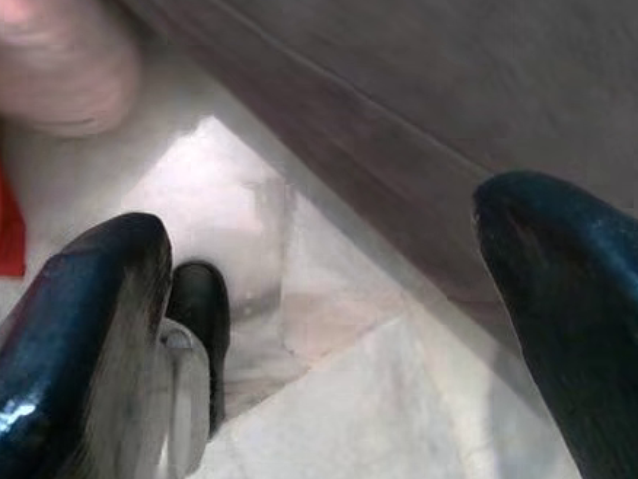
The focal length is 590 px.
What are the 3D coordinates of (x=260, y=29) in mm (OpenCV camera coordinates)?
(-28, -97, 261)

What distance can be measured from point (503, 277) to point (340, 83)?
186 mm

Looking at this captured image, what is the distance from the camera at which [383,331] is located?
2.235 feet

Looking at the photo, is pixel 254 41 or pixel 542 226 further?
pixel 254 41

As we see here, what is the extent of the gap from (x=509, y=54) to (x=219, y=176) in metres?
0.461

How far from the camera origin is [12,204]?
0.618 m

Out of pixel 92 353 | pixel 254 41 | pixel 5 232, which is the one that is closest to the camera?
pixel 92 353

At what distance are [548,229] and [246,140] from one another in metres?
0.589

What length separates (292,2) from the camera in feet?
0.795

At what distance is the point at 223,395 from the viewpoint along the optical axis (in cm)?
65.4

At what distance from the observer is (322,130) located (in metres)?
0.302

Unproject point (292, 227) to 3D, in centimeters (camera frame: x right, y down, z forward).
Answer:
(-3.3, -1.4, 66.4)

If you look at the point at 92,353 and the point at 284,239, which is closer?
the point at 92,353

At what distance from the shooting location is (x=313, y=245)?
66.7cm

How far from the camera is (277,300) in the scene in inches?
26.37

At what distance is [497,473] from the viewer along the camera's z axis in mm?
706

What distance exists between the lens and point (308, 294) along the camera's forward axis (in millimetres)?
671

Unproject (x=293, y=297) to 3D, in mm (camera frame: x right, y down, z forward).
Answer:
(-32, 65, 671)

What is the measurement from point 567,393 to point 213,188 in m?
0.596

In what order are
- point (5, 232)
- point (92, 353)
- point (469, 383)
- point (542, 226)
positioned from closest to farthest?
point (92, 353), point (542, 226), point (5, 232), point (469, 383)

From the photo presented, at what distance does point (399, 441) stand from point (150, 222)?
2.146ft

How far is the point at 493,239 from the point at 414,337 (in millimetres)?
601

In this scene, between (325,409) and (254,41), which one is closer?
(254,41)
